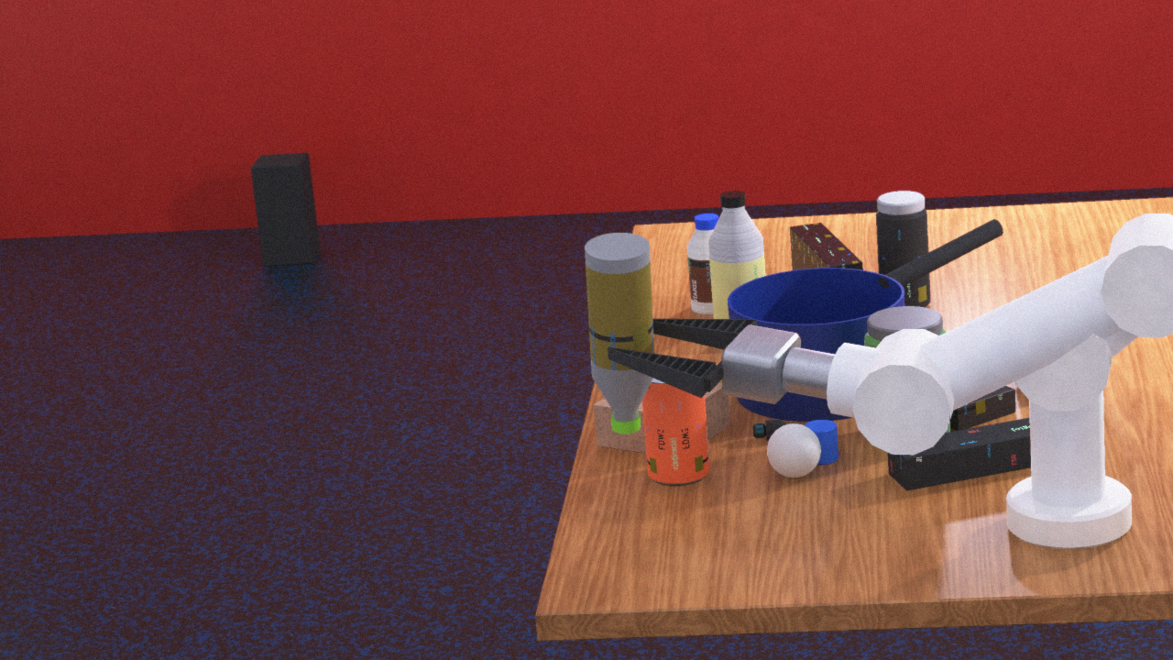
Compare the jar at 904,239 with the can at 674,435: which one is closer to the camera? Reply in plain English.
Looking at the jar at 904,239 and the can at 674,435, what sits nearer the lens is the can.

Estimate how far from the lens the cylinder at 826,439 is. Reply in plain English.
The cylinder at 826,439 lies at roughly 278 cm from the camera.

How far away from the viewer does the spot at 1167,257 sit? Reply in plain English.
The estimated depth of the spot at 1167,257 from the camera is 243 cm.

